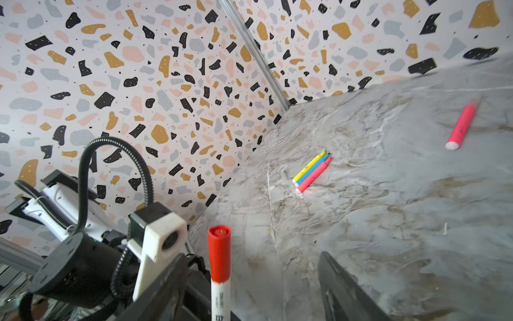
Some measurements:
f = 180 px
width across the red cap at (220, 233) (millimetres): 16
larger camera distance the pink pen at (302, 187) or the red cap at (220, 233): pink pen
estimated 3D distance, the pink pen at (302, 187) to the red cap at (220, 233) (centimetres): 34
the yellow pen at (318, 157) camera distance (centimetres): 49
